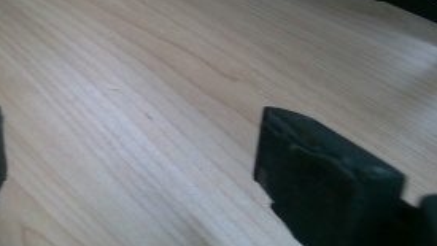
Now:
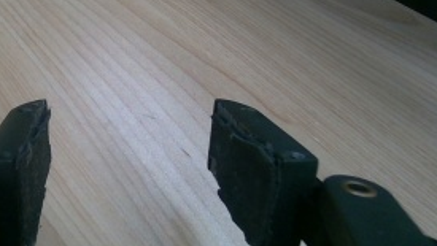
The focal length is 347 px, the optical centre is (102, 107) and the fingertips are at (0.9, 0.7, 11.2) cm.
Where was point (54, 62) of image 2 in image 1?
[20, 52]
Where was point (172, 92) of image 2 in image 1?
[138, 72]
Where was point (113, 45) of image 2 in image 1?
[73, 30]
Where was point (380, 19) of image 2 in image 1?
out of view
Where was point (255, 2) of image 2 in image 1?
out of view
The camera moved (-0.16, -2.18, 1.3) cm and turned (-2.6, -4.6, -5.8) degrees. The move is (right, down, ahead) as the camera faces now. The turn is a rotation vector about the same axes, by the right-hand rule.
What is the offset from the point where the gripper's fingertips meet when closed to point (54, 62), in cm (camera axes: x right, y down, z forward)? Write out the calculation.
Match in image 1: (20, 52)
Lens distortion: small
Without the rotation = (20, 52) rotated by (2.6, 4.6, 5.8) degrees = (55, 30)
Parallax in y = 30 − 62 = -32 px
Pixels from centre = 30 − 107 = -77 px
Depth = (focal length × move down − pixels from centre × move ahead) ÷ parallax = (347 × (-2.18) − (-77) × 1.3) ÷ (-32) = (-756.46 − (-100.1)) ÷ (-32) = -656.36 ÷ (-32) = 20.5 cm
Right of the camera = (x − centre x) × depth ÷ focal length = (54 − 102) × 20.5 ÷ 347 = -2.8 cm
Down from the camera = (y − centre y) × depth ÷ focal length = (62 − 107) × 20.5 ÷ 347 = -2.7 cm
Offset = (right, down, depth) − fingertips = (-2.8, -2.7, 20.5) − (0.9, 0.7, 11.2) = (-3.7, -3.4, 9.3) cm
Between the fingers? no
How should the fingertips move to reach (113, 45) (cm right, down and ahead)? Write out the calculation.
Match in image 1: (73, 30)
Lens distortion: small
Without the rotation = (73, 30) rotated by (2.6, 4.6, 5.8) degrees = (110, 12)
Parallax in y = 12 − 45 = -33 px
Pixels from centre = 12 − 107 = -95 px
Depth = (focal length × move down − pixels from centre × move ahead) ÷ parallax = (347 × (-2.18) − (-95) × 1.3) ÷ (-33) = (-756.46 − (-123.5)) ÷ (-33) = -632.96 ÷ (-33) = 19.2 cm
Right of the camera = (x − centre x) × depth ÷ focal length = (113 − 102) × 19.2 ÷ 347 = 0.6 cm
Down from the camera = (y − centre y) × depth ÷ focal length = (45 − 107) × 19.2 ÷ 347 = -3.4 cm
Offset = (right, down, depth) − fingertips = (0.6, -3.4, 19.2) − (0.9, 0.7, 11.2) = (-0.3, -4.1, 8.0) cm
Between the fingers? no
